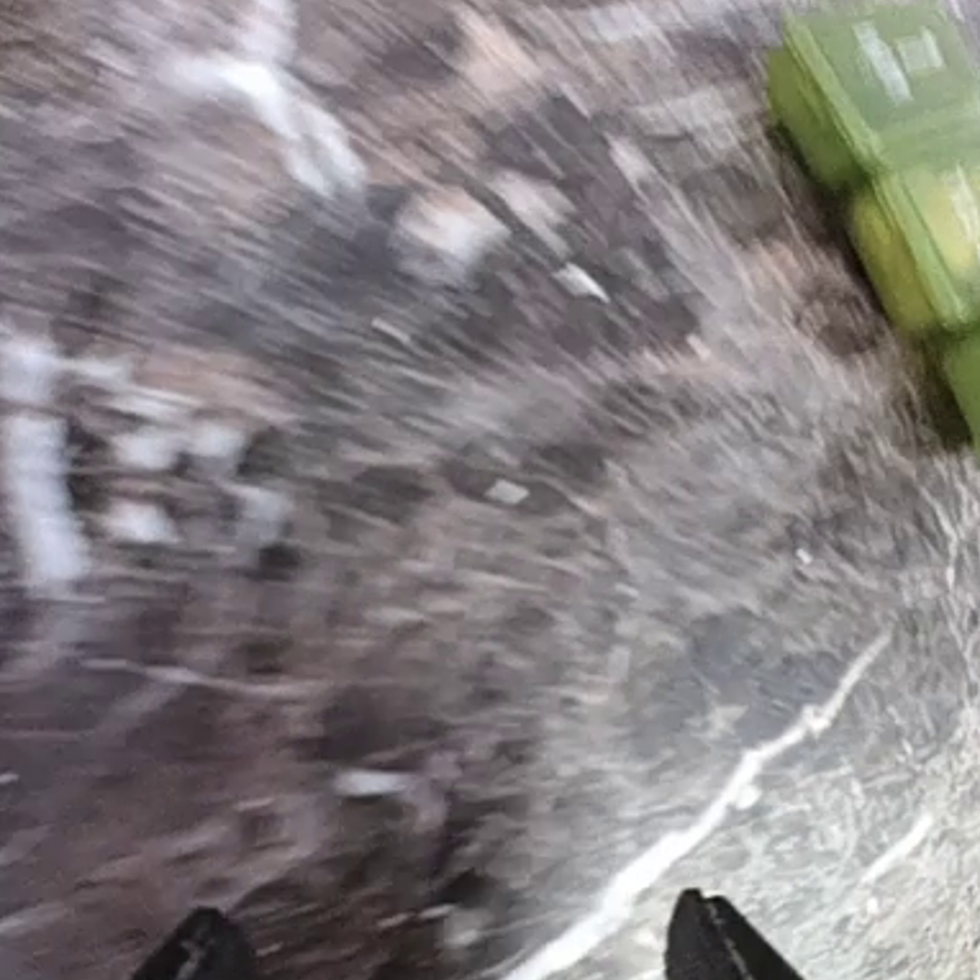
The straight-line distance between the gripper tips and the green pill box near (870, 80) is 14.1 cm.
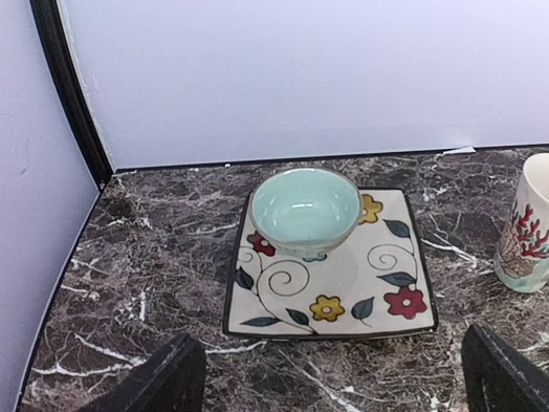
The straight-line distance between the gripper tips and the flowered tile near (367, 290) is 28.0 cm.
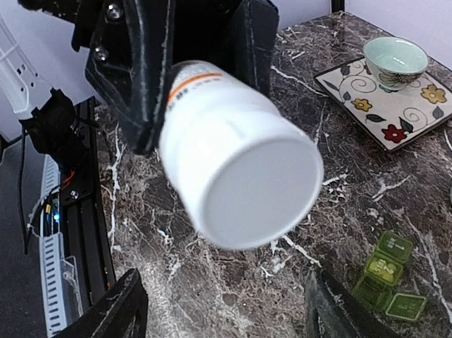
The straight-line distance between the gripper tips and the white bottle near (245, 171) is 6.3 cm.
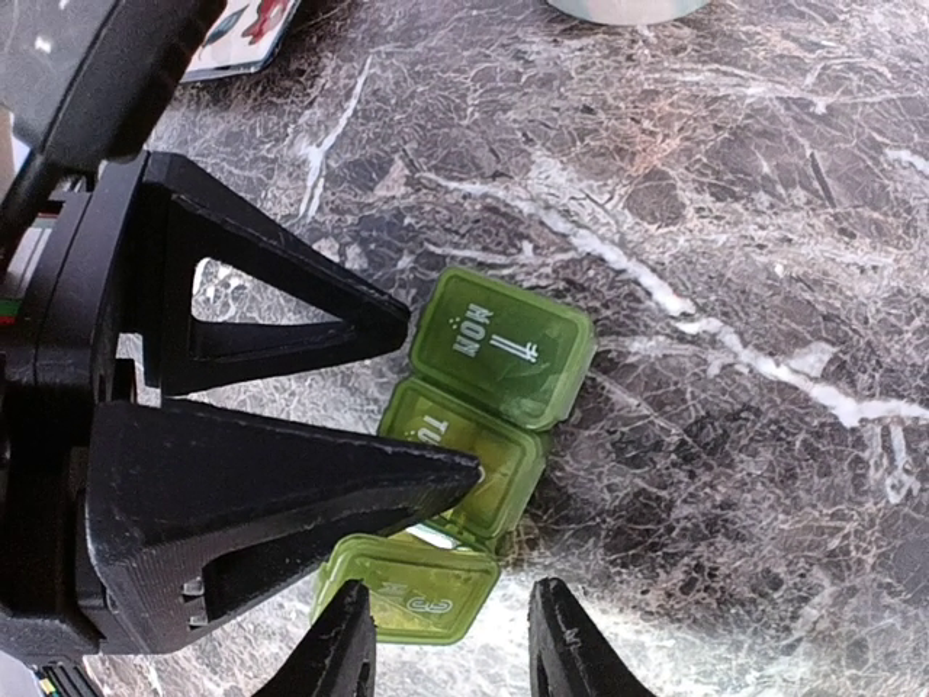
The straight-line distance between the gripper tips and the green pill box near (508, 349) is 5.6 cm.
